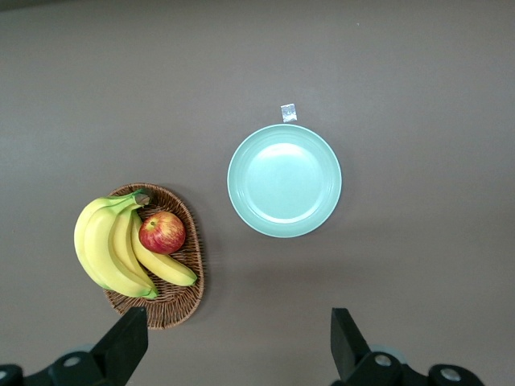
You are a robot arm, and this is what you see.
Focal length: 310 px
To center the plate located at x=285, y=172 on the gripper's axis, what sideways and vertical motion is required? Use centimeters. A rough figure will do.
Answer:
5 to the right, then 7 up
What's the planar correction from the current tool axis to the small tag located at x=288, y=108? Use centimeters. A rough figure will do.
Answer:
6 to the right, then 18 up
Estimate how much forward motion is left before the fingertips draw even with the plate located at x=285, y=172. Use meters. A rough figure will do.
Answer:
0.40
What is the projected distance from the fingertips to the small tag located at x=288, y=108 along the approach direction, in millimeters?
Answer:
401
